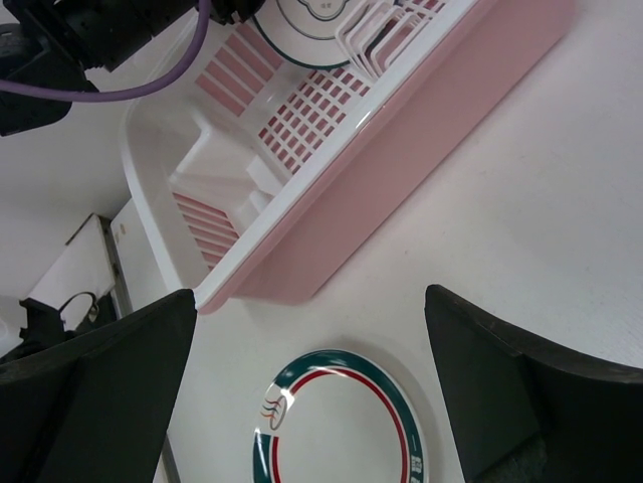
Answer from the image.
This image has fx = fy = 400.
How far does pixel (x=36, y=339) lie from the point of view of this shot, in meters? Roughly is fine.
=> 0.50 meters.
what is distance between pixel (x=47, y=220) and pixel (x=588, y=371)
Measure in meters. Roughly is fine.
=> 0.86 meters.
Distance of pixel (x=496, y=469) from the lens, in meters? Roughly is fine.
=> 0.09 meters.
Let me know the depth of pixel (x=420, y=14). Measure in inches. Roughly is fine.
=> 17 inches.
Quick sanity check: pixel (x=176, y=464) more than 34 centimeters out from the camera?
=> Yep.
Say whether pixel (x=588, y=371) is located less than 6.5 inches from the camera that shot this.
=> Yep.
